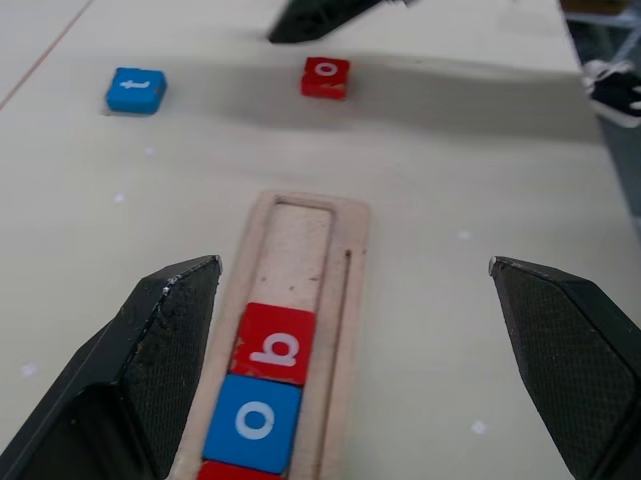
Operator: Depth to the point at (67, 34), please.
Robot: around 27.9 centimeters
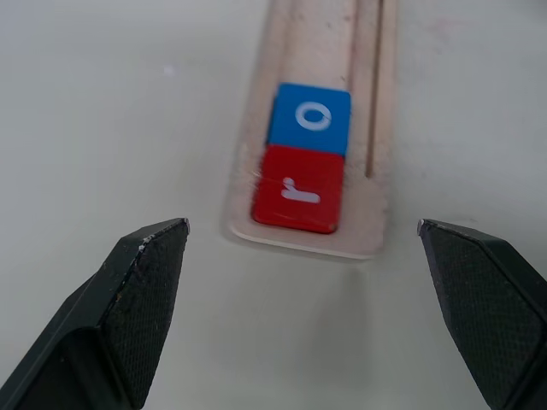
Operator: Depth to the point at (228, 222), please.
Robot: around 12.2 centimeters
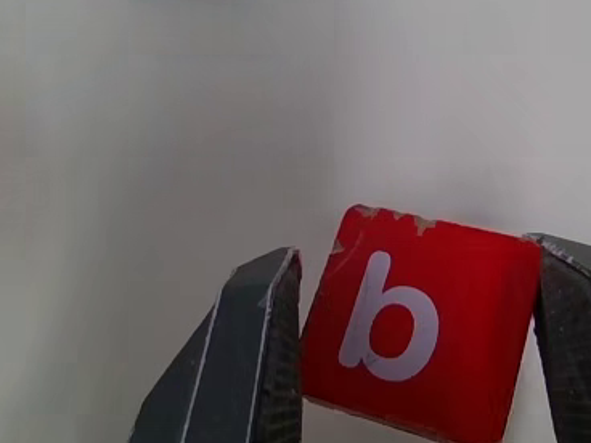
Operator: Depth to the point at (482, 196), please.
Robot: around 12.7 centimeters
